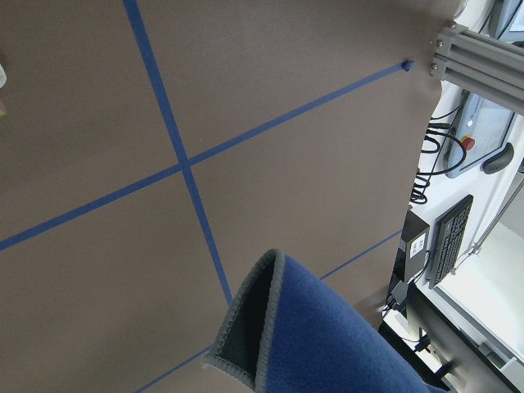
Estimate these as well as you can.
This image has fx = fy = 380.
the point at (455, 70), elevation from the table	39 mm
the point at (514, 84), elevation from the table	120 mm
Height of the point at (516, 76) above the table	119 mm
